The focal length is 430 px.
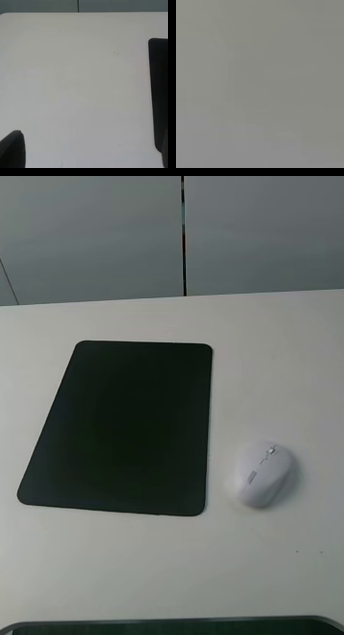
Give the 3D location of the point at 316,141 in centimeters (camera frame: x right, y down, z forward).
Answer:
(5.7, 5.7, 42.8)

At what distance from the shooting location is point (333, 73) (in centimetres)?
48.6

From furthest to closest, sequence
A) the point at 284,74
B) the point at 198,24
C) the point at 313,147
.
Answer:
the point at 198,24, the point at 284,74, the point at 313,147

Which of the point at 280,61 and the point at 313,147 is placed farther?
the point at 280,61

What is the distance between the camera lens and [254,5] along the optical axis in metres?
0.581

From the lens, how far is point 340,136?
428mm

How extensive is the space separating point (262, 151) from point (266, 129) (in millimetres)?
27

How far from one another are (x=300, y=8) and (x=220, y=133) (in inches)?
8.40

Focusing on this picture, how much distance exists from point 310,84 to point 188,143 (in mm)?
146

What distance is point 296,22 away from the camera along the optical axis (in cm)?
55.0

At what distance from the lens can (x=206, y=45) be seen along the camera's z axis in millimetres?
541

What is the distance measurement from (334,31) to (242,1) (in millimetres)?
137

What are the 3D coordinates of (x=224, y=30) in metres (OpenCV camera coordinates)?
(-0.045, -0.068, 0.556)

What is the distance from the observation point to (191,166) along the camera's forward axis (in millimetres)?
429

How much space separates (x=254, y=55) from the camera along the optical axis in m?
0.520

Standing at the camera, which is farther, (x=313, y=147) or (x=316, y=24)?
(x=316, y=24)

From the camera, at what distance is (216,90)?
1.609 ft

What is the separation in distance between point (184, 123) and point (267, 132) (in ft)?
0.292

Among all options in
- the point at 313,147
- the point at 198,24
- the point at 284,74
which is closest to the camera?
the point at 313,147

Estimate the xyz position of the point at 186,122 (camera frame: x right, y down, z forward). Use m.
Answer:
(-0.077, 0.041, 0.465)

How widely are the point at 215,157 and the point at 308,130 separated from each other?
97 mm

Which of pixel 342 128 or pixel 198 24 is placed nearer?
pixel 342 128

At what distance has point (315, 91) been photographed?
0.471 meters
